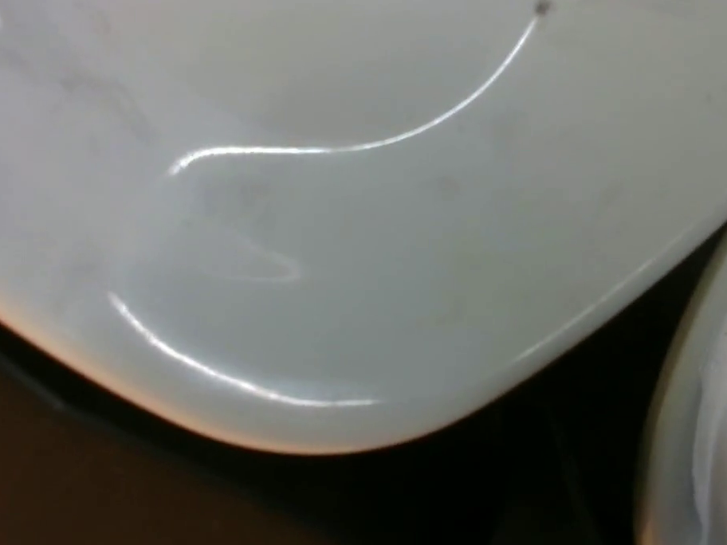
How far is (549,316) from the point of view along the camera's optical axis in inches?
3.78

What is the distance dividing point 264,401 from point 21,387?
2.9cm

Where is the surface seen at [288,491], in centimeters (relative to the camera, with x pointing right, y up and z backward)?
(-0.9, -2.7, -9.0)

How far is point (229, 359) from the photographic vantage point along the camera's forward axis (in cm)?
9.7

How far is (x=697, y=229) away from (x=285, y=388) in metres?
0.06

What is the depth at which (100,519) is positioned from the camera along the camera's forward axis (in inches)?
3.70

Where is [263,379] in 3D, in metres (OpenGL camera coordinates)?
(-0.013, -0.014, -0.096)

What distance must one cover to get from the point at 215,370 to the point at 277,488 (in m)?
0.02

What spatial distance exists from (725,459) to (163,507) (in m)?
0.09

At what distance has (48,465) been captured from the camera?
9.2cm

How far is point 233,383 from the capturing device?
9.5 centimetres

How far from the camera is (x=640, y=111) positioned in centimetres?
10.3

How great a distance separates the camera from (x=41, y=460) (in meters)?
0.09

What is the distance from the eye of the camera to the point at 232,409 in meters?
0.09

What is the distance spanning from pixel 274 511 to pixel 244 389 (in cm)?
1.6

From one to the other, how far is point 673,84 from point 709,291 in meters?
0.03

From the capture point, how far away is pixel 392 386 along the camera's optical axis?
0.313 ft

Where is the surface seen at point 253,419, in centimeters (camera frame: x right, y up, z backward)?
(-1.4, -1.9, -9.3)
